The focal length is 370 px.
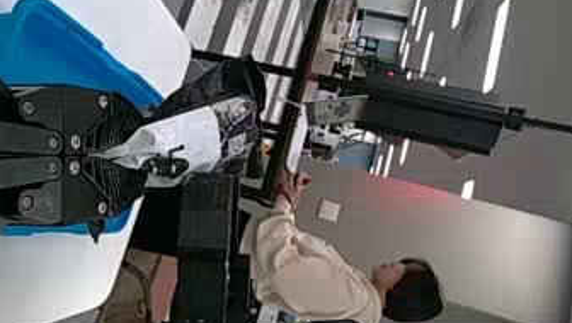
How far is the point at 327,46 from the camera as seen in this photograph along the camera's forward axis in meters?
1.627

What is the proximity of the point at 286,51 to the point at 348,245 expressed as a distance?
3.810 meters

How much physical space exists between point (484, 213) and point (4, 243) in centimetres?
240.4

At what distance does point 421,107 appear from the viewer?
72.48 inches

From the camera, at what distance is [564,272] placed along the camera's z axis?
214.5cm

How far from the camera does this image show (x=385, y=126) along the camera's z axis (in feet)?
6.159

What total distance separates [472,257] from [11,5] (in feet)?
7.921

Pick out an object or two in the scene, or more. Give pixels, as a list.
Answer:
- packet (200, 135)

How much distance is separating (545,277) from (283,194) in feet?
5.799

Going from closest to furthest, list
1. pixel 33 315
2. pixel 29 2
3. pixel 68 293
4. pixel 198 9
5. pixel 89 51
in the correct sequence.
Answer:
pixel 29 2 < pixel 89 51 < pixel 33 315 < pixel 68 293 < pixel 198 9

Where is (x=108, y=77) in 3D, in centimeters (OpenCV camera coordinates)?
(-25.4, -12.0, 50.7)

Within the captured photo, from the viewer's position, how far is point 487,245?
2225mm

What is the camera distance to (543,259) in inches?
85.54

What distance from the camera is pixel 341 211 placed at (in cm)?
238.9

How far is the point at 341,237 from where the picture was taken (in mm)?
2340

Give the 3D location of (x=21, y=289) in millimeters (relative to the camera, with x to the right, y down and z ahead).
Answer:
(-376, 183, 500)

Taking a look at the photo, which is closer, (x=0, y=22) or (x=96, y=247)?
(x=0, y=22)
